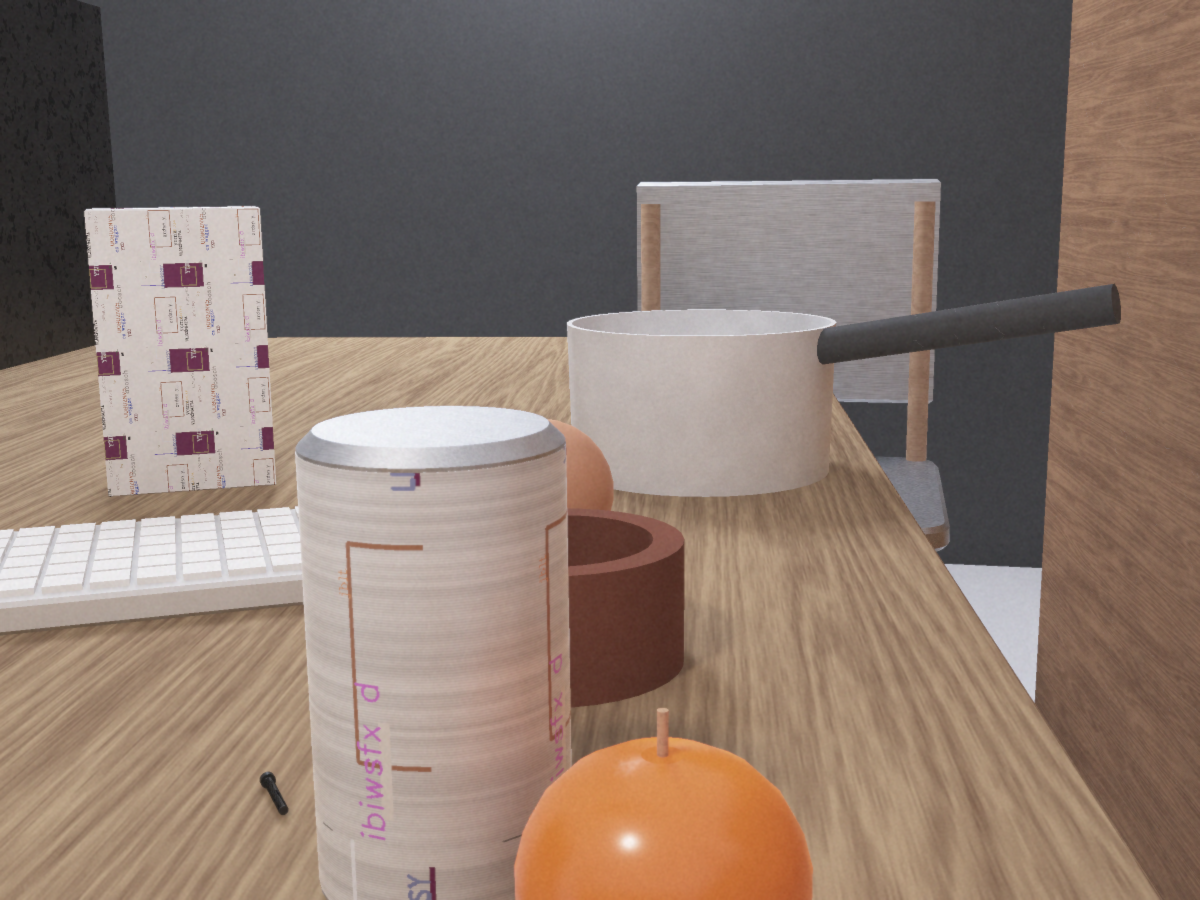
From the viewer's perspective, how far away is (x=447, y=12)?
3004 mm

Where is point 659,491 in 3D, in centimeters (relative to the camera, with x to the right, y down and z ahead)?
(3.5, 2.5, 78.8)

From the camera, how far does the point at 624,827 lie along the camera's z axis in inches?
10.48

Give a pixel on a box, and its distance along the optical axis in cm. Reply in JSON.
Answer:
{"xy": [181, 348], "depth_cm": 79.6}

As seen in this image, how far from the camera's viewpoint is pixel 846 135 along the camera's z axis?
287.8 cm

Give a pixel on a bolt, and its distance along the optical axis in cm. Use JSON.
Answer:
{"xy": [274, 792], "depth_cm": 39.6}

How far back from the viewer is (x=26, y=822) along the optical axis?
38.7cm

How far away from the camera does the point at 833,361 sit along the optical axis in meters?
0.798

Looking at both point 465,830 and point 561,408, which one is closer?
point 465,830

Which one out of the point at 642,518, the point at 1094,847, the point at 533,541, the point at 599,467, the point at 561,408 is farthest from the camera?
the point at 561,408

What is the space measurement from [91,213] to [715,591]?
43.4 centimetres

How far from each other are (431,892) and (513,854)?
21mm

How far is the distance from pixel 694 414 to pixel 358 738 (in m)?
0.482

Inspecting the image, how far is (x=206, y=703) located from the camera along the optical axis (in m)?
0.475

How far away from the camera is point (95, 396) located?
1.200 m

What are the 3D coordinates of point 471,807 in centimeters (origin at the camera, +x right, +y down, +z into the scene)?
(-3.0, 8.4, 31.4)

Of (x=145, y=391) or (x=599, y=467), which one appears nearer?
(x=599, y=467)

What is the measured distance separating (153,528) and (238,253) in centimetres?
21.0

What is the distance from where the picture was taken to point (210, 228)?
0.789 metres
